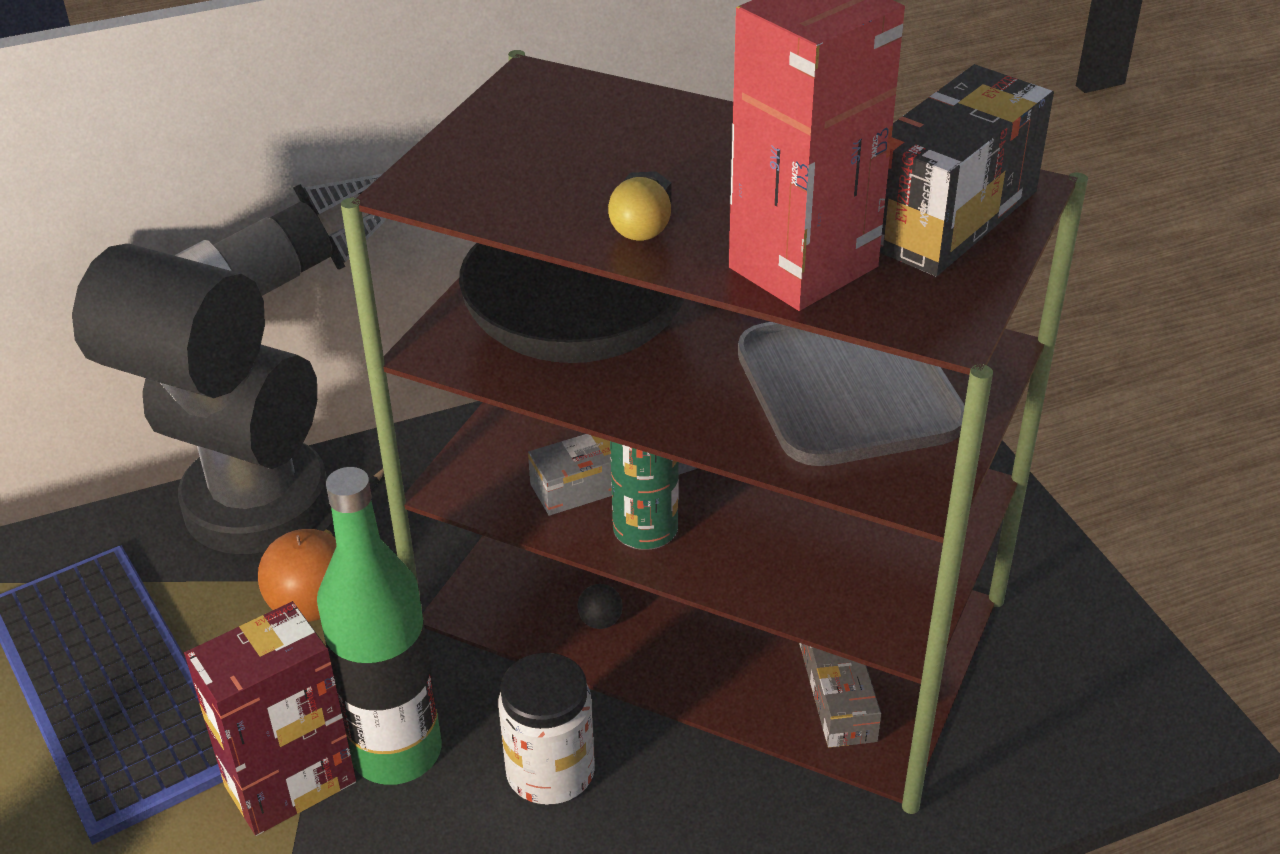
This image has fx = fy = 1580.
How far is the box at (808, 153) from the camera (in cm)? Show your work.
Real size ≈ 9.9 cm
Opposite edges: (732, 152), (889, 156)
Apparent size = √((889 - 732)² + (156 - 152)²) = 157 px
Distance = focal length × real size / apparent size = 1580 × 9.9 / 157 = 99.6 cm
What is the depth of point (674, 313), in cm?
119.9
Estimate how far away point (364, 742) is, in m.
1.258
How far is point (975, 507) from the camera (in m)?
1.307
